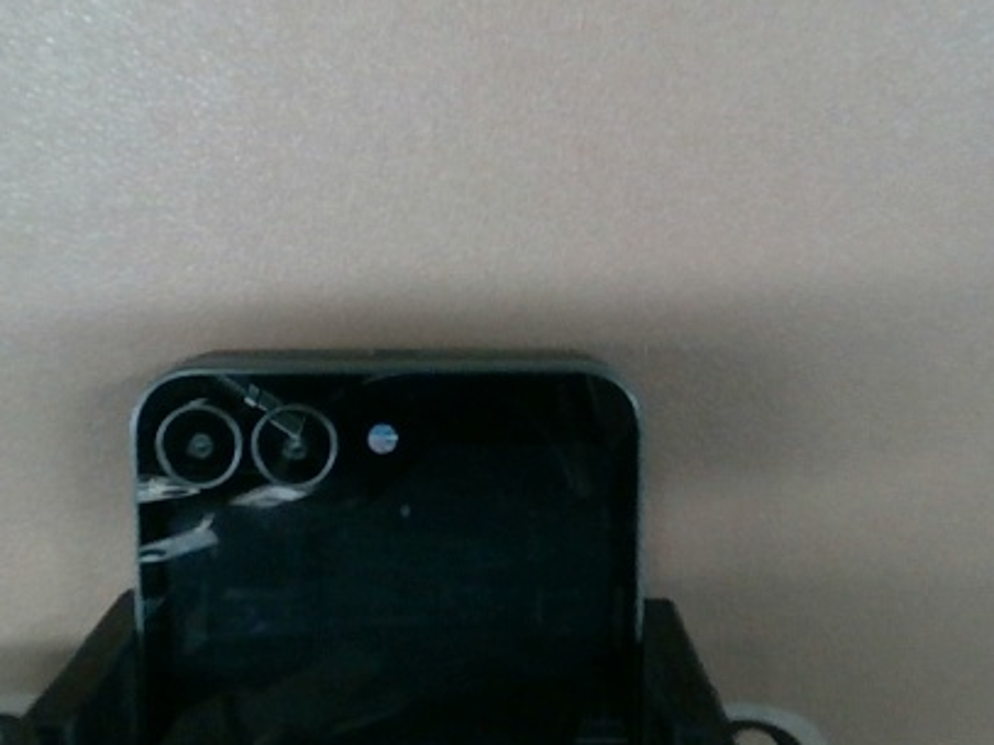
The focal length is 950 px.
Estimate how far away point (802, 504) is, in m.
0.157
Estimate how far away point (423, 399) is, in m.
0.129
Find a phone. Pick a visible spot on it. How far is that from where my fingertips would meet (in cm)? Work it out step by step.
Where the fingertips would meet: at (397, 632), depth ~ 16.4 cm
Phone: at (391, 538), depth ~ 13.1 cm
Forward = object depth - fingertip depth = 13.1 - 16.4 = -3.3 cm
Right of the fingertips ~ 0.1 cm
Down from the fingertips ~ -2.6 cm
Total distance = sqrt(forward**2 + right**2 + down**2) = sqrt((-3.3)**2 + 0.1**2 + (-2.6)**2) = 4.2 cm
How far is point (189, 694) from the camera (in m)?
0.131
